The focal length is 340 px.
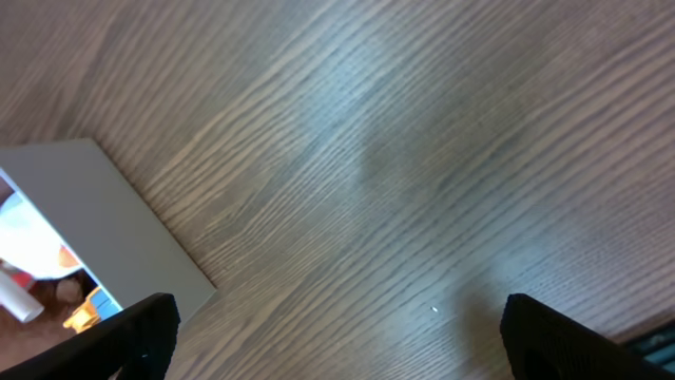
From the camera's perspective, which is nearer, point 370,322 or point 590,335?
point 590,335

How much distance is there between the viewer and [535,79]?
25.0 centimetres

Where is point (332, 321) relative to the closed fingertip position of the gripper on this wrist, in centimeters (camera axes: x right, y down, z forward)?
(-0.1, 9.3, 23.4)

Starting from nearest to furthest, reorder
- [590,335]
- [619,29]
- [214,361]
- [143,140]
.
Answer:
[590,335], [619,29], [143,140], [214,361]

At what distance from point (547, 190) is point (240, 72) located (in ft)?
0.87

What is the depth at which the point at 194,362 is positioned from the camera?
37.1cm

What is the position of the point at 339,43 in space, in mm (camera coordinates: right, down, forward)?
(4, -113, 268)

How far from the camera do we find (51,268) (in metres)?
0.28

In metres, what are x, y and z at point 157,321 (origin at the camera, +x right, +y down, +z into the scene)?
(-0.045, 0.034, 0.087)

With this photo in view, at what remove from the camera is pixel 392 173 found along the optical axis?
285 mm

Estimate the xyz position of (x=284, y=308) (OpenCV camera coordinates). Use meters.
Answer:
(-0.049, 0.118, 0.335)

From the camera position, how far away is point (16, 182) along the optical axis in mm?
241

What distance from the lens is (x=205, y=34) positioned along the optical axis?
28.4 cm

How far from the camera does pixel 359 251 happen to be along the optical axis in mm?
307

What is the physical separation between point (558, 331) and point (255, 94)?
10.60 inches

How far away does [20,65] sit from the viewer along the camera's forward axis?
1.053 feet

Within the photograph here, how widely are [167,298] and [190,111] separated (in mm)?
247

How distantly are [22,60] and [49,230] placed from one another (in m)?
0.17

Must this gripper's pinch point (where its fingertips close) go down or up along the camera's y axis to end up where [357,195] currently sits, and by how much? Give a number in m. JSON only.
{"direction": "up", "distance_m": 0.028}

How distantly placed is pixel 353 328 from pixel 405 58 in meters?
0.24

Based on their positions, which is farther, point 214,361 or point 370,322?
point 214,361

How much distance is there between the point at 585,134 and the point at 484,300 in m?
0.15

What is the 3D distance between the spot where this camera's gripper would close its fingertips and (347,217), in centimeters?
20.7

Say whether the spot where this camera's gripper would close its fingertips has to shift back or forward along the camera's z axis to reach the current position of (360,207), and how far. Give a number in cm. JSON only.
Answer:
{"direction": "forward", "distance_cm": 20.2}

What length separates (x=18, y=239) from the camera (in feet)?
0.89

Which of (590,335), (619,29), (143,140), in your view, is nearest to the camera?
(590,335)

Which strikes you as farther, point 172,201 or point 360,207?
point 172,201
